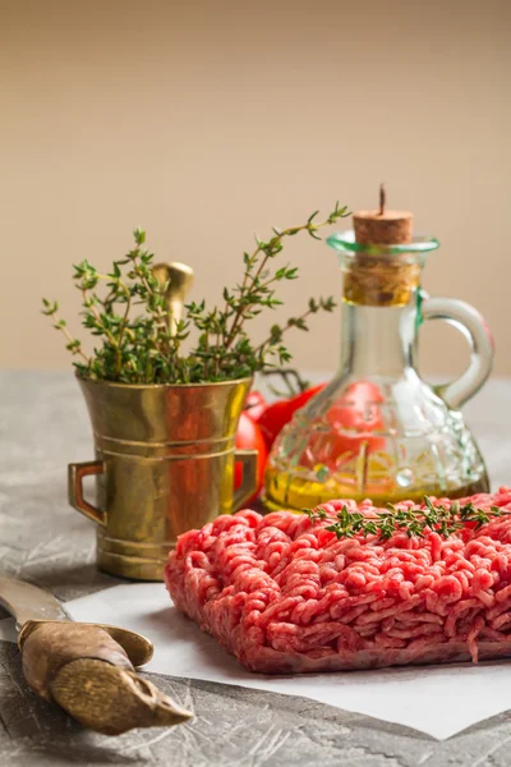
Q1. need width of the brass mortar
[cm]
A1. 10.4 centimeters

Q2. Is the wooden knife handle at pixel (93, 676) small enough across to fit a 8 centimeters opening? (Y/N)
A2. Y

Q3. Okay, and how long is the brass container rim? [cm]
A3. 8.9 centimeters

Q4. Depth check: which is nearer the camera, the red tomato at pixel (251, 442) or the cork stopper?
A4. the cork stopper

